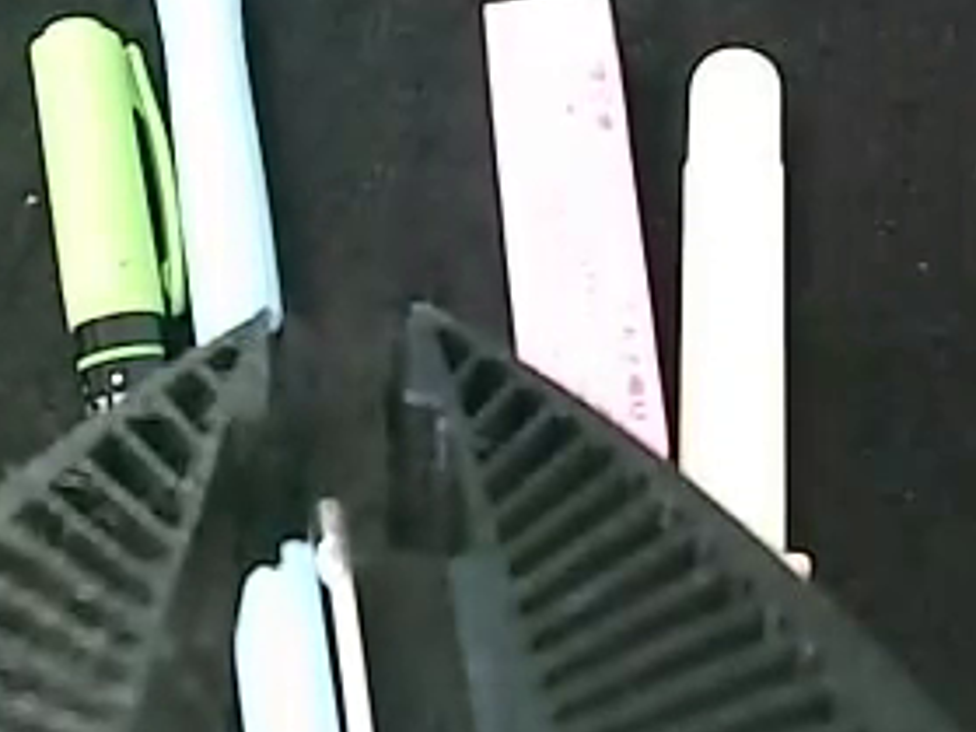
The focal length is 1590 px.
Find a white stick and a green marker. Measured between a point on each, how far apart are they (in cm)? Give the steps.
White stick: pixel (732, 288), depth ≈ 19.5 cm
Green marker: pixel (110, 218), depth ≈ 19.8 cm
Offset in the image plane ≈ 7.7 cm
Depth offset = 19.8 − 19.5 = 0.3 cm
Distance = √(offset in the image plane² + depth offset²) = √(7.7² + 0.3²) = 7.7 cm
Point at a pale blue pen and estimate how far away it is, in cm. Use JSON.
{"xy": [218, 89], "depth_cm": 20.4}
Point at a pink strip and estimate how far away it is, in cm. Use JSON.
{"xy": [568, 218], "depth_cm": 19.5}
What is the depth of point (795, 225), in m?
0.20
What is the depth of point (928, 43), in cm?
20.5
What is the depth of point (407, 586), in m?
0.19
